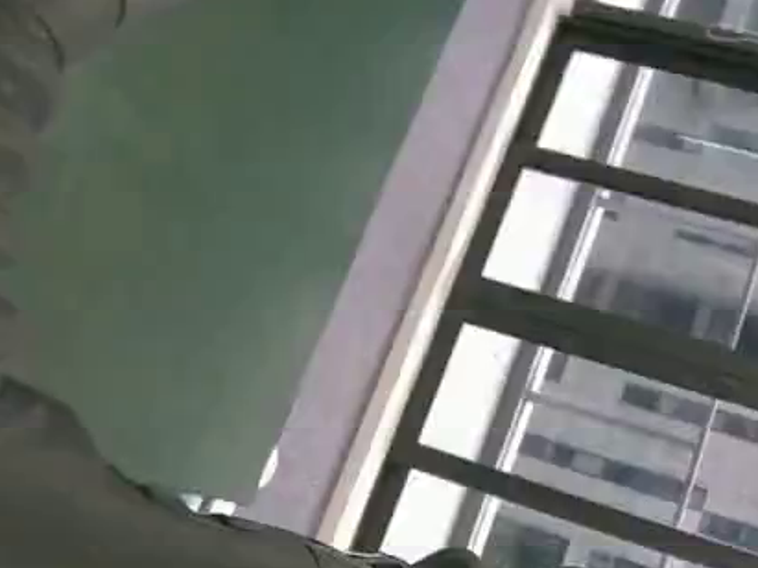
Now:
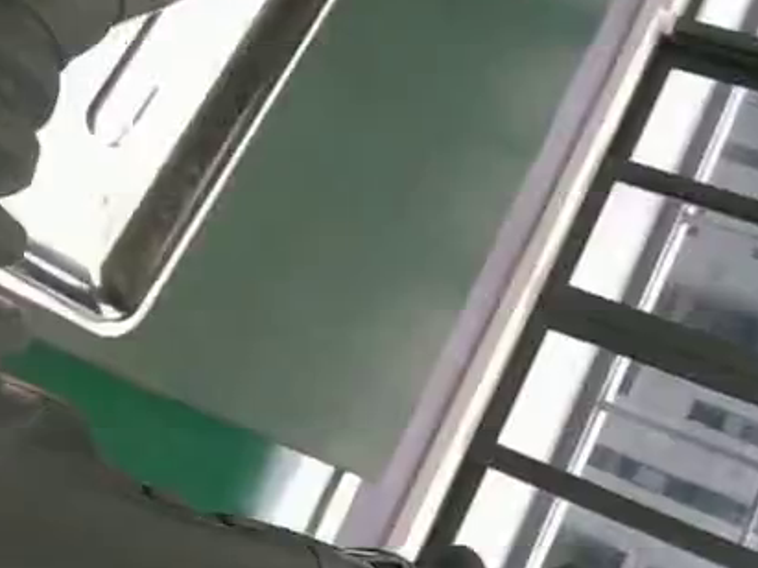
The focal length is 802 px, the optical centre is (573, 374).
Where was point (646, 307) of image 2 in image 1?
[565, 295]
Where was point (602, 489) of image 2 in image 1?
[533, 483]
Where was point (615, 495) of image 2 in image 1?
[546, 488]
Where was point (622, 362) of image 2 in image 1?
[545, 351]
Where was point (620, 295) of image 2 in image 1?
[538, 285]
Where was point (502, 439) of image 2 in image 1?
[424, 439]
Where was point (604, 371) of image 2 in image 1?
[528, 361]
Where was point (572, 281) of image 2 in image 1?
[485, 273]
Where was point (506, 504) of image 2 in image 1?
[434, 504]
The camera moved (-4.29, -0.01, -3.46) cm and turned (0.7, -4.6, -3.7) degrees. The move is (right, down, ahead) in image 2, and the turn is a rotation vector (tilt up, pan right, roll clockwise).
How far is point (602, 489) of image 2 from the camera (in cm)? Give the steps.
Same point in image 1: (533, 483)
Lens distortion: small
Without the rotation = (533, 483) rotated by (-0.7, 4.6, 3.7) degrees = (590, 492)
Disparity in x = 590 − 602 = -12 px
Pixels from centre = 590 − 573 = 17 px
Depth = (focal length × move right − pixels from centre × move ahead) ÷ disparity = (802 × (-4.29) − 17 × (-3.46)) ÷ (-12) = (-3440.58 − (-58.82)) ÷ (-12) = -3381.76 ÷ (-12) = 281.8 cm
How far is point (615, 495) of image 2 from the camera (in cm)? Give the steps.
Same point in image 1: (546, 488)
Lens distortion: small
Without the rotation = (546, 488) rotated by (-0.7, 4.6, 3.7) degrees = (603, 498)
Disparity in x = 603 − 615 = -12 px
Pixels from centre = 603 − 573 = 30 px
Depth = (focal length × move right − pixels from centre × move ahead) ÷ disparity = (802 × (-4.29) − 30 × (-3.46)) ÷ (-12) = (-3440.58 − (-103.8)) ÷ (-12) = -3336.78 ÷ (-12) = 278.1 cm
